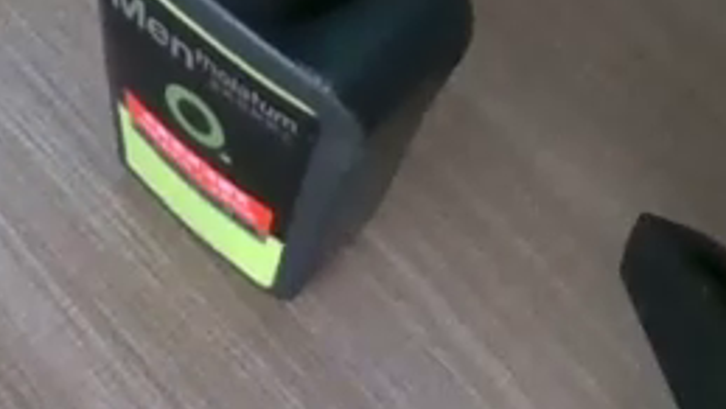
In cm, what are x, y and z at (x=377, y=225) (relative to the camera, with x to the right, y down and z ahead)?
(0.3, 0.6, 25.8)

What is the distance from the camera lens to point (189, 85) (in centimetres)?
17.7

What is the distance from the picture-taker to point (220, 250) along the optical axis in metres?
0.234

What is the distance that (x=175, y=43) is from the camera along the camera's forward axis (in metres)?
0.168

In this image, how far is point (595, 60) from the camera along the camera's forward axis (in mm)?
296

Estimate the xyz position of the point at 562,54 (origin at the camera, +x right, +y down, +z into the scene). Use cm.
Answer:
(5.7, -4.4, 29.4)

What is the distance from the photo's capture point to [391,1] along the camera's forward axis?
0.522 feet

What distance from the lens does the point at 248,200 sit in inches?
7.83

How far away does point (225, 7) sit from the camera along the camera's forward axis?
0.500ft

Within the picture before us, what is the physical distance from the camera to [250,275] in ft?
0.770

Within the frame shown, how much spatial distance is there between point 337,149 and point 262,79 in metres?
0.018

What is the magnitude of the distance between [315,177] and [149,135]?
50 mm

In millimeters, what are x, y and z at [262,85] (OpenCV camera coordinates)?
(-18, -21, 161)

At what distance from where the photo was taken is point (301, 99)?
6.22 inches
